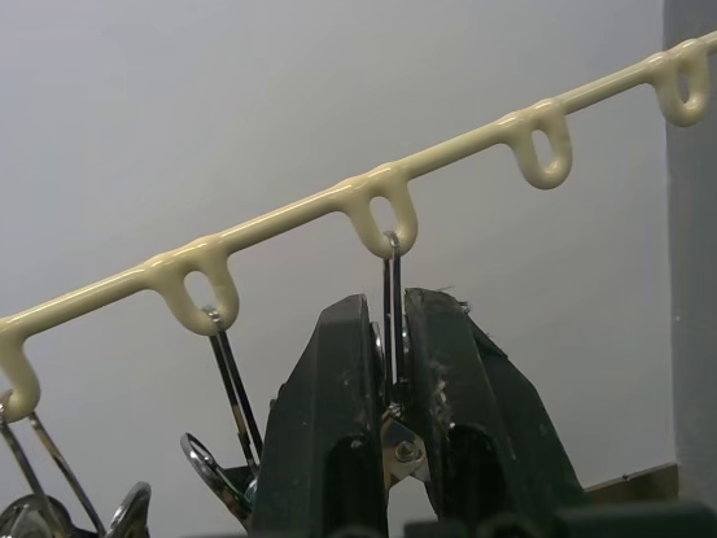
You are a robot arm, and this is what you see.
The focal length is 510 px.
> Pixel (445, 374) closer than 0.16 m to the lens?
yes
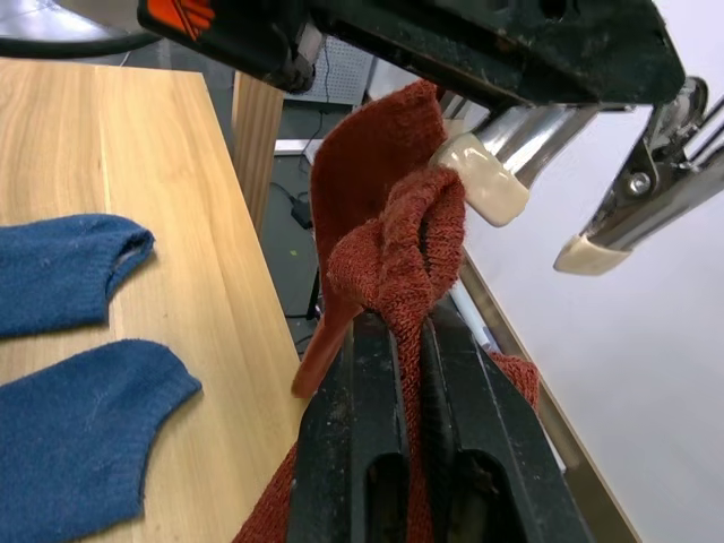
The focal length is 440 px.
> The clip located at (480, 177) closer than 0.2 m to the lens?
yes
